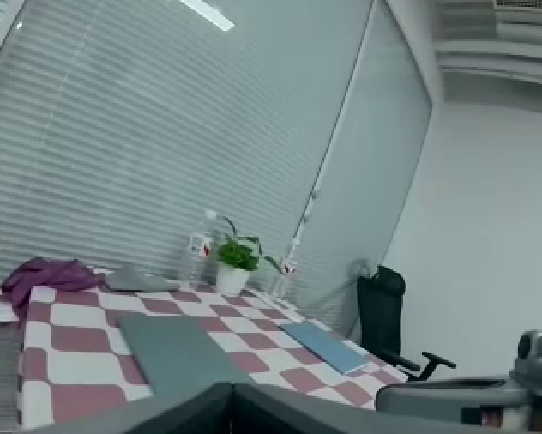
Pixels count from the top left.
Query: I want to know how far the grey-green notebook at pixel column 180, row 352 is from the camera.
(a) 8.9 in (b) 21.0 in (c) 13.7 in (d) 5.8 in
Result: c
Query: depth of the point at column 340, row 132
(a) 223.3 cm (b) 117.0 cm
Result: b
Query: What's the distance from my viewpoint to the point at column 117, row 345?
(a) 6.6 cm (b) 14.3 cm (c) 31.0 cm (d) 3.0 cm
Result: c
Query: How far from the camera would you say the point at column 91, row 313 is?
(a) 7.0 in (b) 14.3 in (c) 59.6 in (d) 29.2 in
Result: b
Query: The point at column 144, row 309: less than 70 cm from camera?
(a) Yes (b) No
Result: a
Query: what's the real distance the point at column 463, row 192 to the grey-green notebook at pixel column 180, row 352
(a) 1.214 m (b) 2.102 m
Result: b
